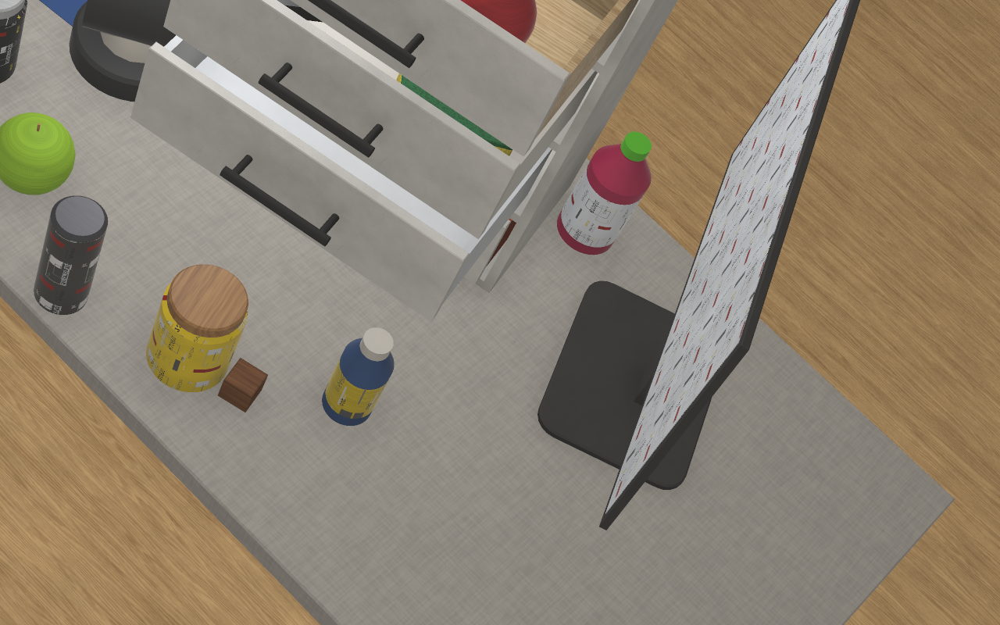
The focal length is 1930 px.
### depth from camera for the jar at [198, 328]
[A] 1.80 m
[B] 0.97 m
A

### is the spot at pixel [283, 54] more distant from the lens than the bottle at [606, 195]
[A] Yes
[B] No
B

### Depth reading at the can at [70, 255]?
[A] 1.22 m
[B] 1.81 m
B

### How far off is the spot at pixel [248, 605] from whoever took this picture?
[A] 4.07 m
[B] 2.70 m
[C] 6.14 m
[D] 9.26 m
B

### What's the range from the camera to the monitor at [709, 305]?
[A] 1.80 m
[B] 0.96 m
A

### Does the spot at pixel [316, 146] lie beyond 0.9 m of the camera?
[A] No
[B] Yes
B

